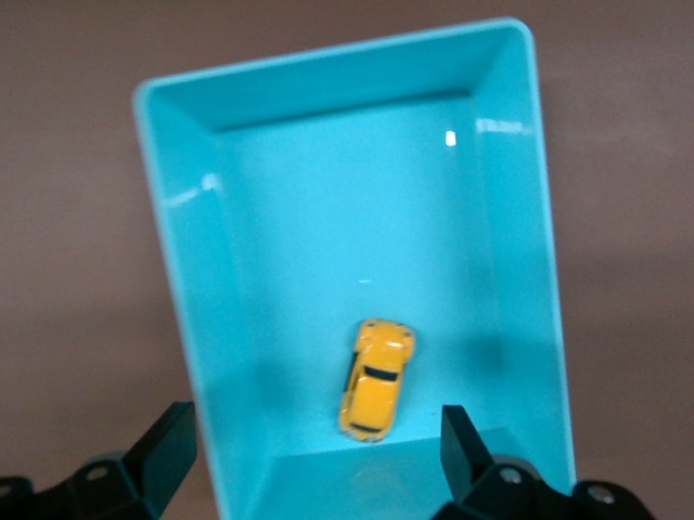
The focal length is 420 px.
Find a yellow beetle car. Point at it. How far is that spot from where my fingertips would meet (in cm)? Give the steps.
Where the fingertips would meet: pixel (322, 414), depth ≈ 16.4 cm
Yellow beetle car: pixel (384, 349), depth ≈ 34.7 cm
Ahead = object depth − fingertip depth = 34.7 − 16.4 = 18.3 cm
Right of the fingertips ≈ 3.9 cm
Down from the fingertips ≈ 1.3 cm
Total distance = √(ahead² + right² + down²) = √(18.3² + 3.9² + 1.3²) = 18.8 cm
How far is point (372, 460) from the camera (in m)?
0.355
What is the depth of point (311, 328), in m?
0.368
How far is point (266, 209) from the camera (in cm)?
35.6
